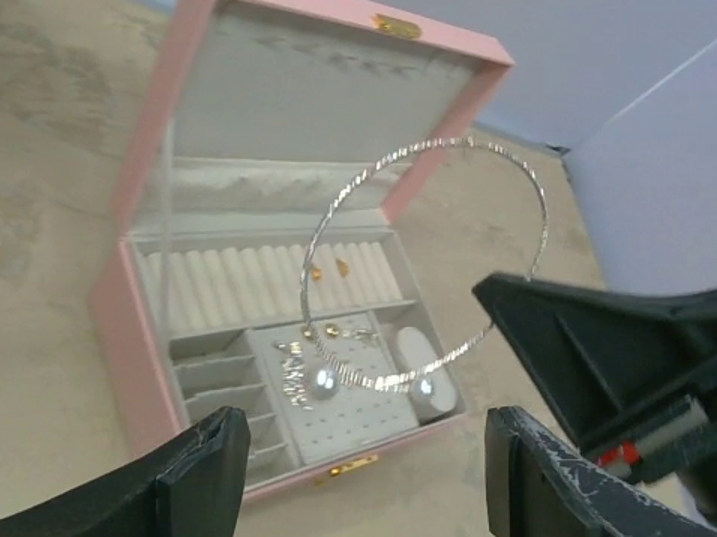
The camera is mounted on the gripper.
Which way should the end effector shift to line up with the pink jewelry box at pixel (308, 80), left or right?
Left for the pink jewelry box at pixel (308, 80).
